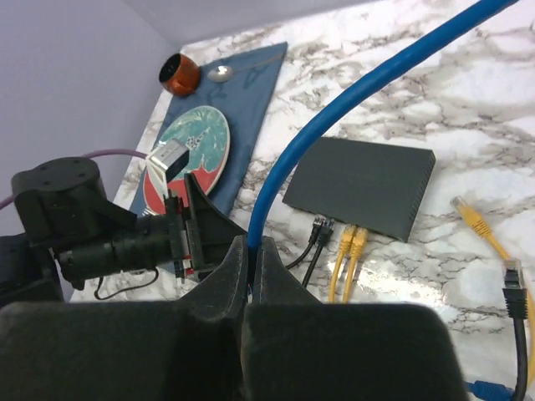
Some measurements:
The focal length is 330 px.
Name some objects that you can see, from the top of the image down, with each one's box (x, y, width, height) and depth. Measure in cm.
- blue placemat: [130, 43, 158, 173], 57.3 cm
- brown cup: [159, 53, 42, 43], 64.1 cm
- metal spoon: [207, 53, 76, 30], 63.1 cm
- round patterned plate: [143, 105, 87, 109], 59.9 cm
- yellow ethernet cable: [451, 196, 84, 192], 29.8 cm
- yellow ethernet cable: [329, 226, 27, 76], 36.7 cm
- yellow ethernet cable: [343, 227, 25, 76], 36.1 cm

